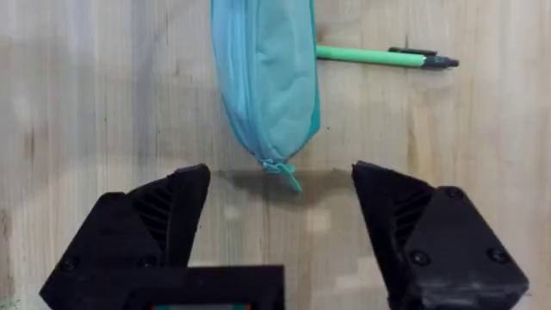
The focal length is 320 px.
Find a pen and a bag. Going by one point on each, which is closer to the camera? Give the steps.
Pen: at (406, 57), depth: about 28.6 cm
Bag: at (263, 28), depth: about 19.8 cm
Compare the depths: 19.8 < 28.6
Closer: bag
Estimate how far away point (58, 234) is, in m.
0.28
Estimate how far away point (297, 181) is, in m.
0.29
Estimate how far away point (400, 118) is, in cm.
29.6
